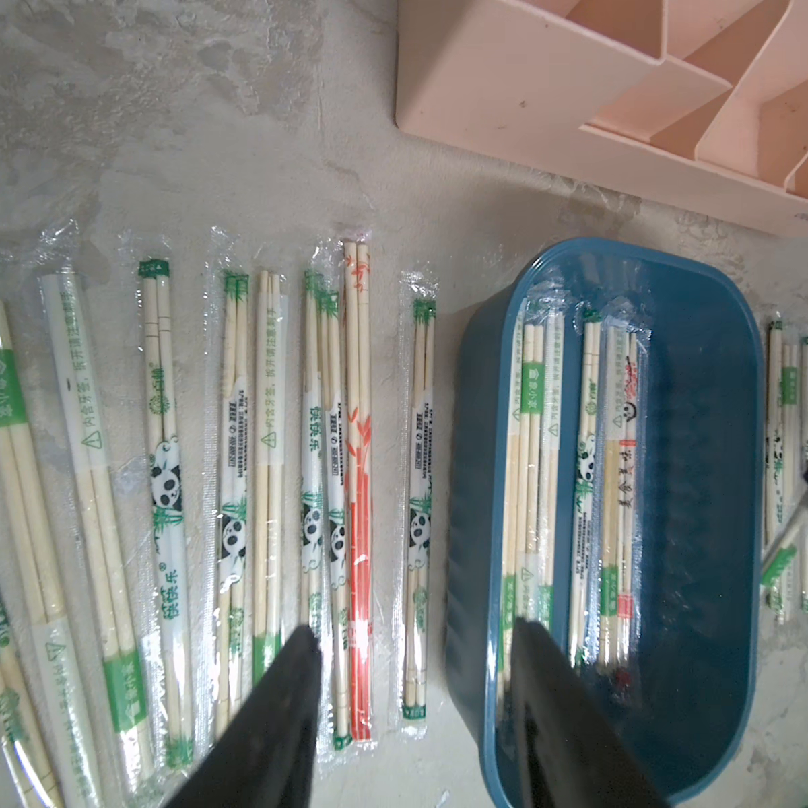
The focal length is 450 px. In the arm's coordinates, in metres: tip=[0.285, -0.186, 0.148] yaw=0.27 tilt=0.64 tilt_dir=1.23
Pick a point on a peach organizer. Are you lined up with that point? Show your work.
Peach organizer: at (677, 74)
Where the gripper would land if it went straight down: (318, 521)
Error right in the image ≈ 0.159 m
Error up in the image ≈ 0.201 m
Image right, in the arm's axes = (cos(yaw), sin(yaw)) = (cos(0.27), sin(0.27)) = (0.964, 0.267)
Image up, in the arm's axes = (-sin(yaw), cos(yaw)) = (-0.267, 0.964)
Move = error right × image right + error up × image up = 0.159 × (0.964, 0.267) + 0.201 × (-0.267, 0.964) = (0.100, 0.236) m
Target = tip + move = (0.285, -0.186) + (0.100, 0.236) = (0.385, 0.050) m
Distance to move = √(0.100² + 0.236²) = 0.256 m
Lined up (within 0.02 m)? 0.256 ≥ 0.02, so no
